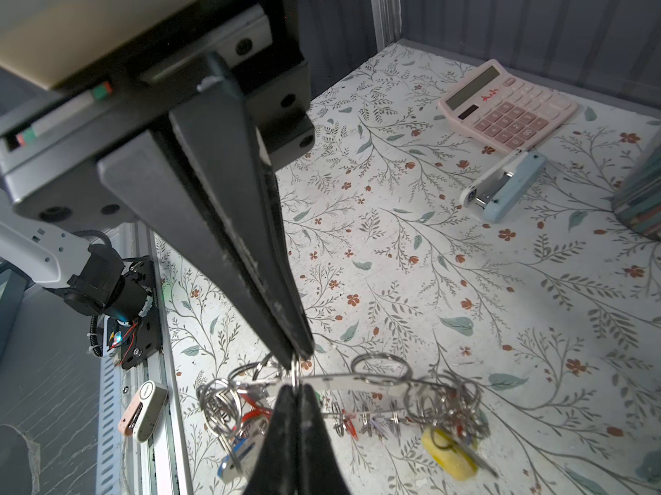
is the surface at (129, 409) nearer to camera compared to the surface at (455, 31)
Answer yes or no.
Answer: yes
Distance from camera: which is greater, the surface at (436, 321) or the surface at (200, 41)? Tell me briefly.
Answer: The surface at (436, 321).
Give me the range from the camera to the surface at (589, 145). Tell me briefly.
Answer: Depth: 40.1 cm.
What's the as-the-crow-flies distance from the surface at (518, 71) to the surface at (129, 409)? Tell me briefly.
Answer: Somewhere around 80.6 cm.
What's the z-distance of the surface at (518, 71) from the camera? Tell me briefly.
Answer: It's 53.8 cm away.
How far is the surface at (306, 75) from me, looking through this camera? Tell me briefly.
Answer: I'd estimate 10.2 cm.
